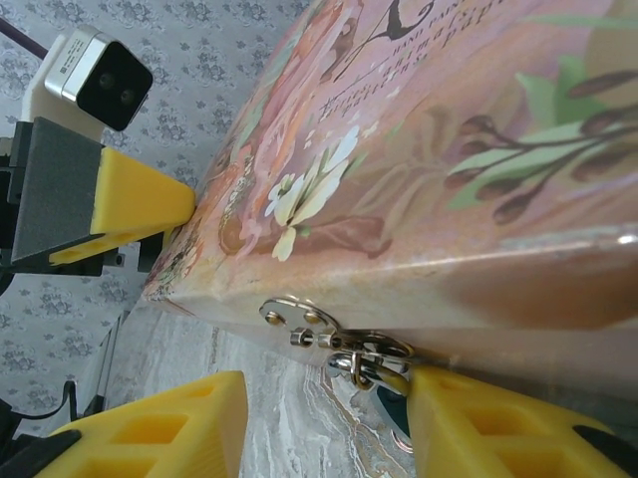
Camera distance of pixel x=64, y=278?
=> 63.0 centimetres.
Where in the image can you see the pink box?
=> x=429, y=169
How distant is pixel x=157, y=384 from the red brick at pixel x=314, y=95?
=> Not visible.
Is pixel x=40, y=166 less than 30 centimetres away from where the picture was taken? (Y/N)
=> Y.
